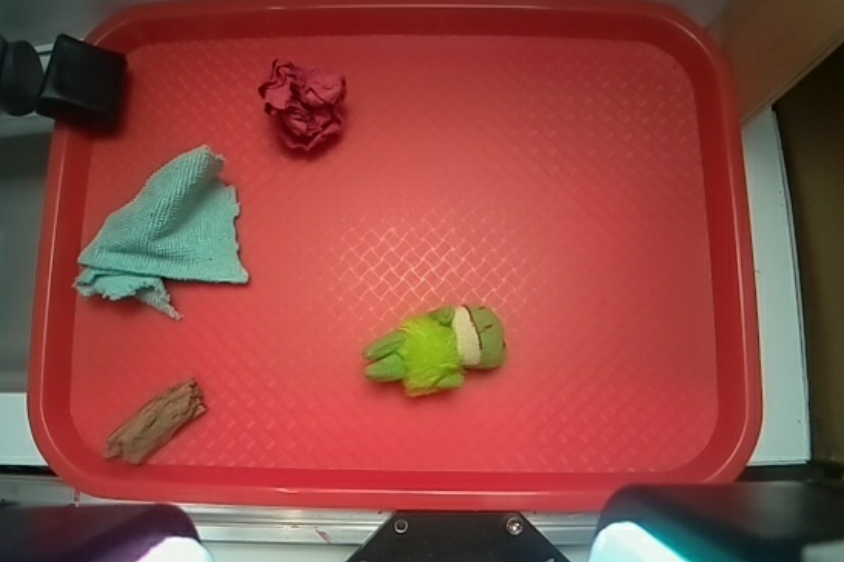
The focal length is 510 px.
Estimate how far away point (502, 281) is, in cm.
30.0
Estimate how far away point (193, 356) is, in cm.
30.2
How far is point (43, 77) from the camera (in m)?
0.29
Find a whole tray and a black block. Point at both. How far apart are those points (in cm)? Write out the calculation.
Whole tray: at (391, 476), depth ≈ 28.8 cm
Black block: at (82, 82), depth ≈ 28.9 cm
Difference across the image ≈ 29.7 cm
Depth difference = 28.9 - 28.8 = 0.1 cm
Straight-line distance = √(difference across the image² + depth difference²) = √(29.7² + 0.1²) = 29.7 cm
